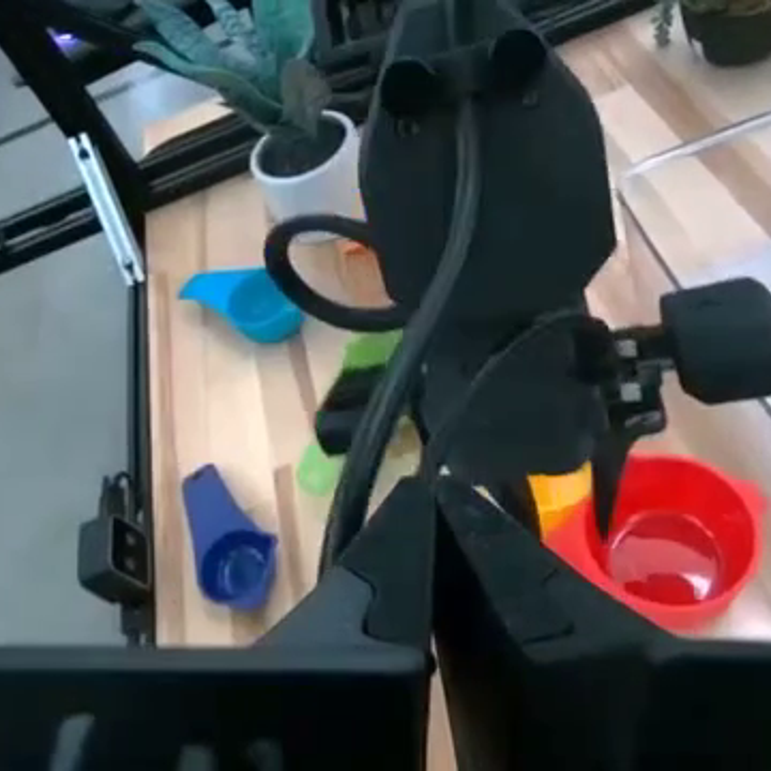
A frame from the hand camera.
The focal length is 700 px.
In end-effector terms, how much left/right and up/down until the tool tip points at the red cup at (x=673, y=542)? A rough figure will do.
17 cm to the right, 16 cm down
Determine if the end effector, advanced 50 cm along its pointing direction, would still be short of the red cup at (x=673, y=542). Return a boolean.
false
